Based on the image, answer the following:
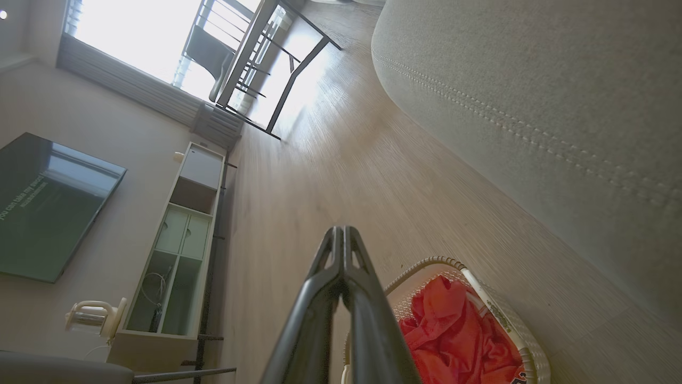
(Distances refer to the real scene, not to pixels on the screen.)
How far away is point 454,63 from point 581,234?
18.0 centimetres

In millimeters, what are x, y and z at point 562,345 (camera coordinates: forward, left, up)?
(357, -311, -219)

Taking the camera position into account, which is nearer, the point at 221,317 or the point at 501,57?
the point at 501,57

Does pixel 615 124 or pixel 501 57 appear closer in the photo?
pixel 615 124

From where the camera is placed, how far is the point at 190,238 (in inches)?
70.03

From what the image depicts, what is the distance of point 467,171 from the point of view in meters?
0.586

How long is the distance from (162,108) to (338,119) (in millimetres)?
3086

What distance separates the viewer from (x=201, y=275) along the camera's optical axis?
5.449 ft

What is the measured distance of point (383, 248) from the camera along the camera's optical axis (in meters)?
0.714

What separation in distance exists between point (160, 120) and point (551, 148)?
3941mm

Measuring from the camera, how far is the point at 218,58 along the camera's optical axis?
2.996 meters

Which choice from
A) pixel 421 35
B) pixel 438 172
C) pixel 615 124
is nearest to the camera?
pixel 615 124

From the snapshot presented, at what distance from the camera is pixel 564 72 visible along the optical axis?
16.6 centimetres

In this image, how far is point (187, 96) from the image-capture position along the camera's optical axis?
3.319 metres

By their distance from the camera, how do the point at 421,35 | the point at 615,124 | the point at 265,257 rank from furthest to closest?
the point at 265,257 > the point at 421,35 > the point at 615,124

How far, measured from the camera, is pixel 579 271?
14.70 inches

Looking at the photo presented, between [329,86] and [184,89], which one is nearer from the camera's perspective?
[329,86]

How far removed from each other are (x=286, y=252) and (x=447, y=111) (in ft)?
3.424

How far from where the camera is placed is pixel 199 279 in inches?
66.09

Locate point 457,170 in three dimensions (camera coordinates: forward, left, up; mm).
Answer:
(609, -271, 46)

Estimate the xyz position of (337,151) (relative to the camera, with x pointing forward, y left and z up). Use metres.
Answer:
(1.133, 0.014, 0.167)

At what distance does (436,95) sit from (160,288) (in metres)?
1.980

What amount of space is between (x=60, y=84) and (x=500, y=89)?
13.498 feet
